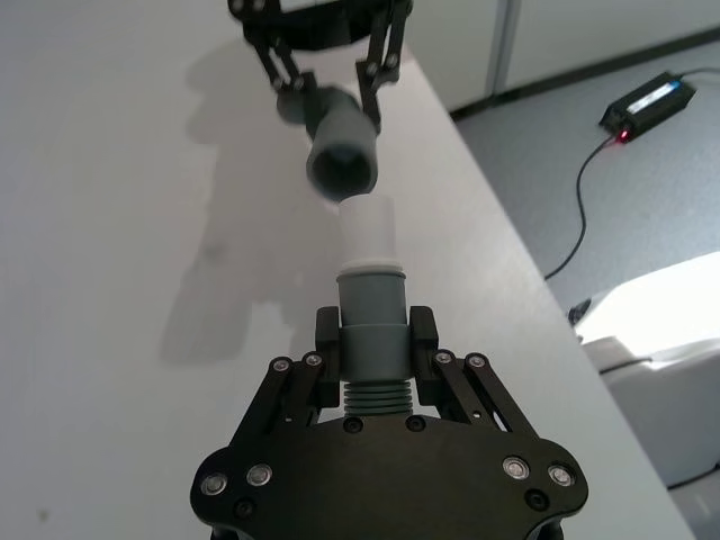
Query: Does the smooth grey cuff located at (372, 311) appear deeper in the image than the point at (48, 141)?
Result: no
Query: Say whether the point at (609, 225) sits closer to the lens than the point at (496, 404) does.
Result: no
Query: Which is closer to where the photo was taken from, the point at (397, 478) or the point at (533, 88)?
Result: the point at (397, 478)
Query: For this image, determine the depth of the point at (606, 64).
Result: 1320 millimetres
Query: distance from camera to the point at (107, 242)?
Result: 308 millimetres
Query: The smooth grey cuff located at (372, 311) to the point at (107, 242), how far?
Result: 241 millimetres
